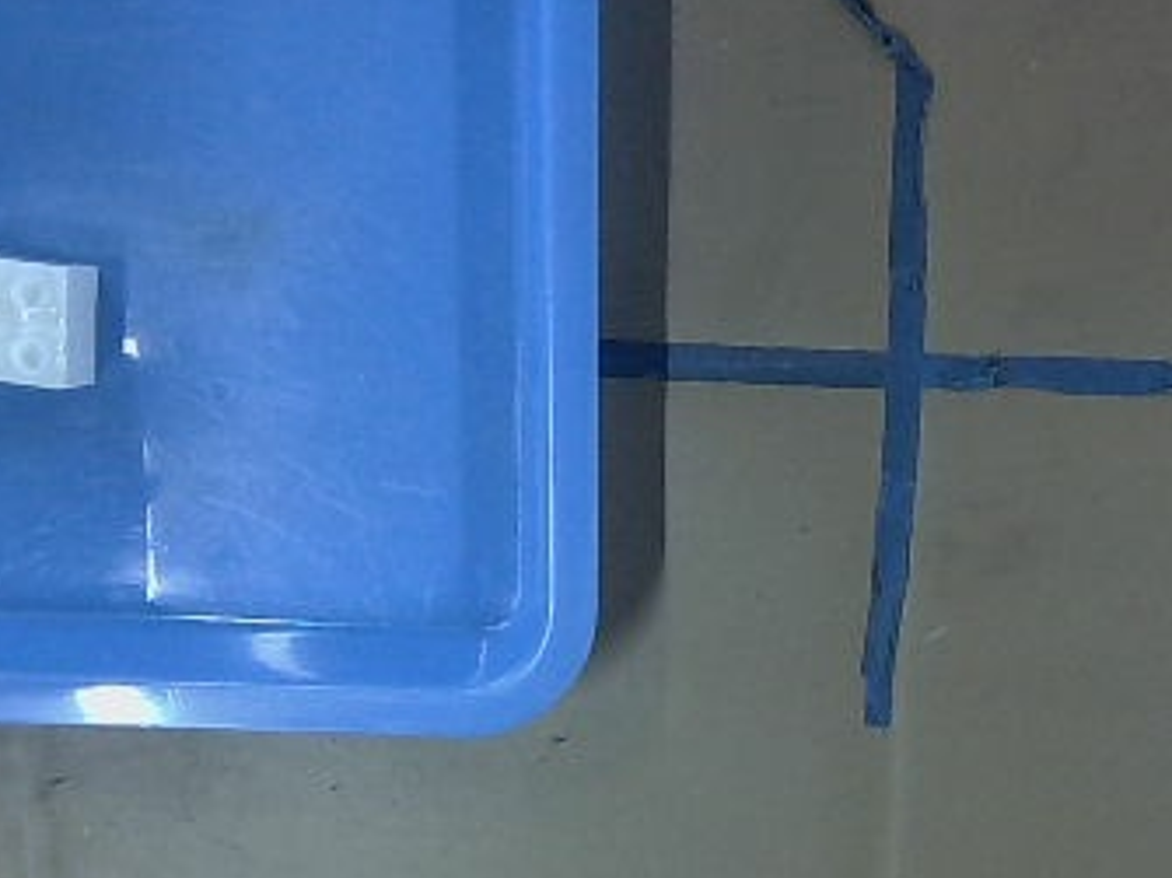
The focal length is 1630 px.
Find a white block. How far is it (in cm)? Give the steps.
Pixel: (15, 320)
Edge pixels: (15, 382), (20, 259)
Size in pixels = √((20 − 15)² + (382 − 259)²) = 123 px
Physical size ≈ 3.1 cm
Distance = focal length × physical size ÷ size in pixels = 1630 × 3.1 ÷ 123 = 41.1 cm
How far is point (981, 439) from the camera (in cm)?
44.8
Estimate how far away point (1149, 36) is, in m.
0.42
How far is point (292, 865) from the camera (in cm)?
47.8
